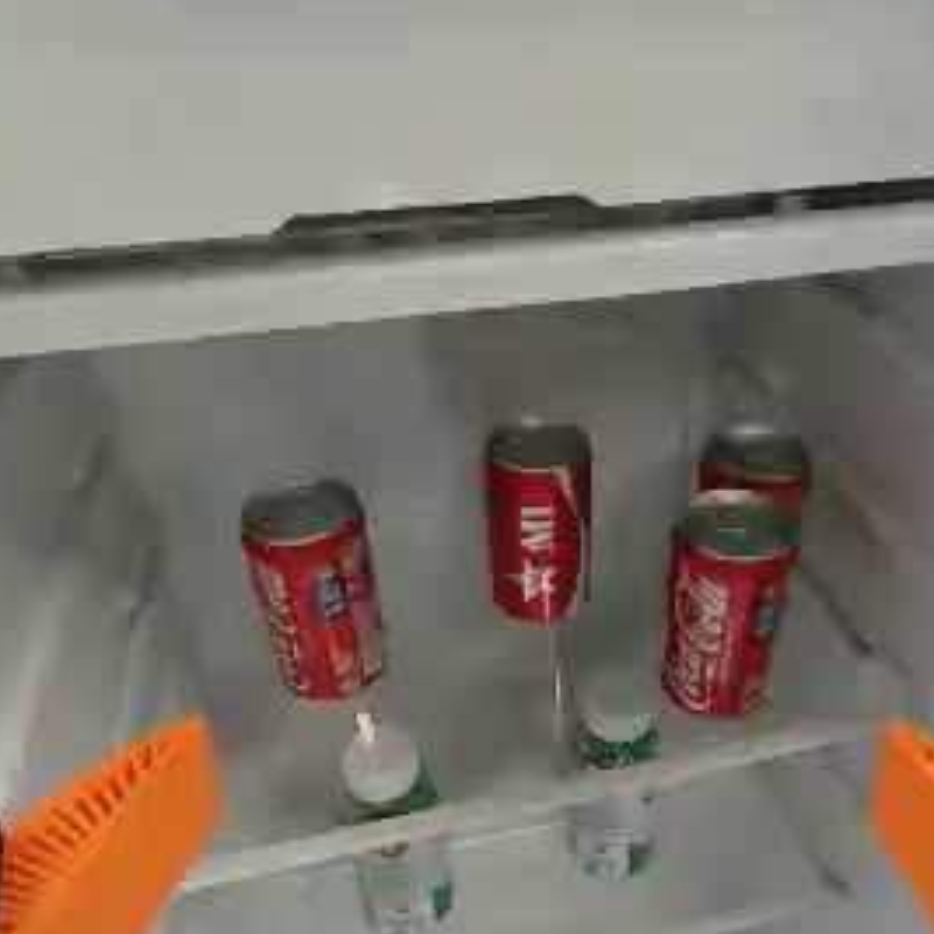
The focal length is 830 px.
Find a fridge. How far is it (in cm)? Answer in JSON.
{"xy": [5, 124], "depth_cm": 17.7}
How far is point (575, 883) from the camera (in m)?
0.543
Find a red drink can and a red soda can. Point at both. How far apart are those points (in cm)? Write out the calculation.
Red drink can: pixel (750, 456), depth ≈ 42.5 cm
Red soda can: pixel (533, 463), depth ≈ 42.0 cm
Offset in the image plane ≈ 11.1 cm
Depth offset = 42.5 − 42.0 = 0.5 cm
Total distance = √(offset in the image plane² + depth offset²) = √(11.1² + 0.5²) = 11.1 cm
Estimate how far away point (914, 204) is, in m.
0.261
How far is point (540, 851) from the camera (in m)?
0.552
